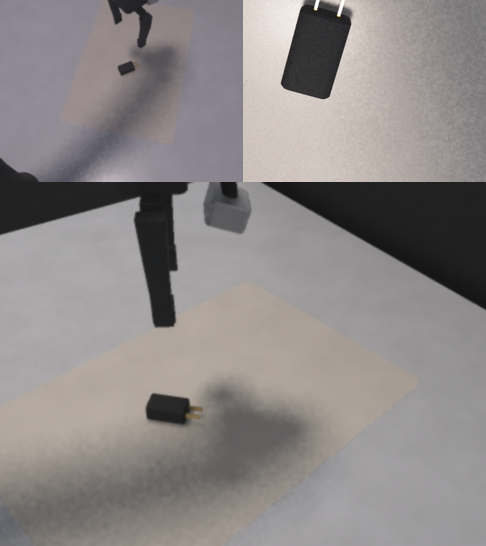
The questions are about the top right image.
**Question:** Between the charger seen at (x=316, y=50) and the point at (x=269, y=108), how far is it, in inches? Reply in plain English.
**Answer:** The point at (x=269, y=108) and the charger seen at (x=316, y=50) sit about 2.2in from each other.

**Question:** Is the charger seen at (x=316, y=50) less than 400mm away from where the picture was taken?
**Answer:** yes

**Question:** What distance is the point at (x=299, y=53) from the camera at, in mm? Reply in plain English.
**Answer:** The distance from the camera to the point at (x=299, y=53) is 234mm.

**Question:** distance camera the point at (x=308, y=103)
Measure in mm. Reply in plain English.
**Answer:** Seen from the camera, the point at (x=308, y=103) lies at a depth of 267mm.

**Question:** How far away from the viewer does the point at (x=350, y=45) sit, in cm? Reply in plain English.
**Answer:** The point at (x=350, y=45) lies at roughly 25.6cm from the camera.

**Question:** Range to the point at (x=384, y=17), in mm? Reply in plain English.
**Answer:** Relative to the camera, the point at (x=384, y=17) sits at a depth of 251mm.

